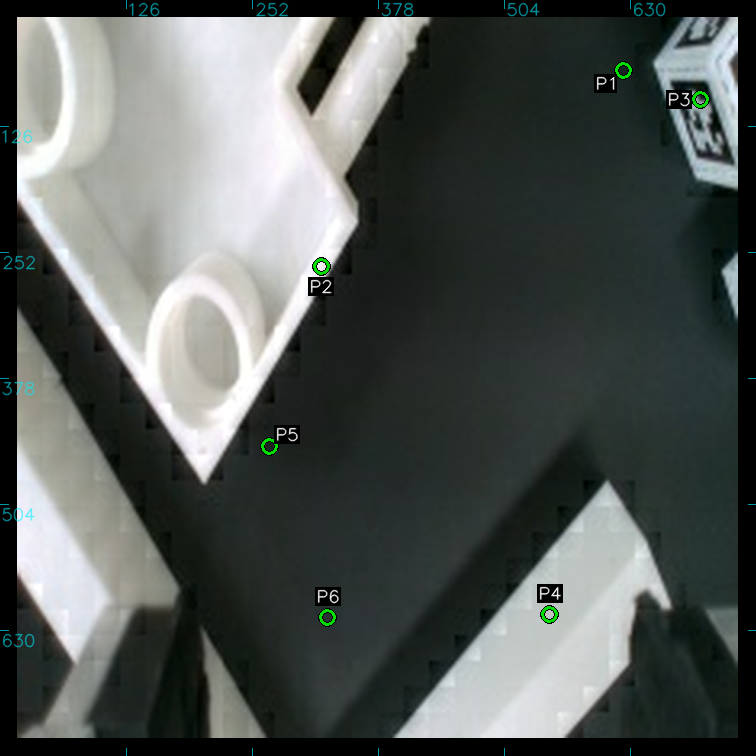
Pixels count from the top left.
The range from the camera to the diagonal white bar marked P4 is 197 millimeters.
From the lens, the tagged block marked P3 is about 167 millimeters away.
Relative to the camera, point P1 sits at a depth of 181 millimeters.
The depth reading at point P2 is 160 millimeters.
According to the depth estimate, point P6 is 210 millimeters from the camera.
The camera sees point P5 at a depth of 197 millimeters.
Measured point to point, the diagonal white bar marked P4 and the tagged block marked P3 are 114 millimeters apart.
